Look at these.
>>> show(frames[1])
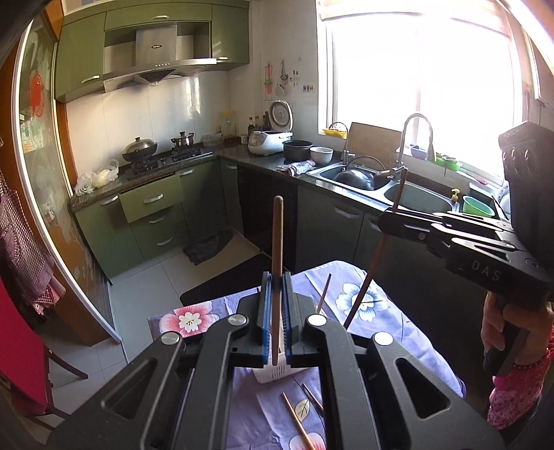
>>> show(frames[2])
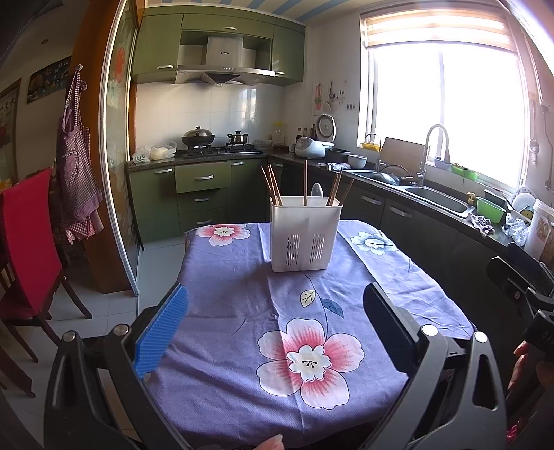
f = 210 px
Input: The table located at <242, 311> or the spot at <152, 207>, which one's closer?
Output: The table located at <242, 311> is in front.
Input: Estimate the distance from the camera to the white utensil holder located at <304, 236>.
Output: It's about 433 millimeters away.
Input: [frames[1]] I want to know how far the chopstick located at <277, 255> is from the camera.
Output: 121 millimeters.
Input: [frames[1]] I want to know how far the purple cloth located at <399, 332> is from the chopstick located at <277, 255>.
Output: The distance is about 500 millimeters.
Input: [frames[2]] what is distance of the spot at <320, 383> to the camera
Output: Maybe 234 millimeters.
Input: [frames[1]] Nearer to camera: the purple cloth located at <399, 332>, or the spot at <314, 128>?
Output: the purple cloth located at <399, 332>
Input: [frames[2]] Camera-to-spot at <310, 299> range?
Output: Maybe 393 millimeters.
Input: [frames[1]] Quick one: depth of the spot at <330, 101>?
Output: Somewhere near 1434 millimeters.
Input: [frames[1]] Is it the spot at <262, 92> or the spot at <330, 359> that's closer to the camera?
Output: It's the spot at <330, 359>.
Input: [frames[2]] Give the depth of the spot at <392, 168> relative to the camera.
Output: Estimated at 1301 millimeters.
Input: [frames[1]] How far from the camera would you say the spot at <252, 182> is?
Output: That's 1444 millimeters.
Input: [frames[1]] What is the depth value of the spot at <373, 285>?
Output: The spot at <373, 285> sits about 570 millimeters away.
